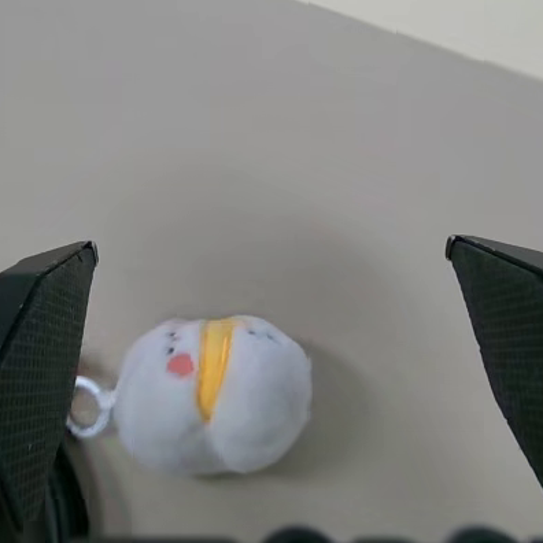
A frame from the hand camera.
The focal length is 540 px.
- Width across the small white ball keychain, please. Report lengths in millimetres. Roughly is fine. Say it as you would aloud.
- Forty-eight millimetres
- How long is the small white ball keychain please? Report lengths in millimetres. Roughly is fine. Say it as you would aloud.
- Seventy-six millimetres
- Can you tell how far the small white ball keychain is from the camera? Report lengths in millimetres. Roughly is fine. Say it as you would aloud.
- One hundred sixty-five millimetres
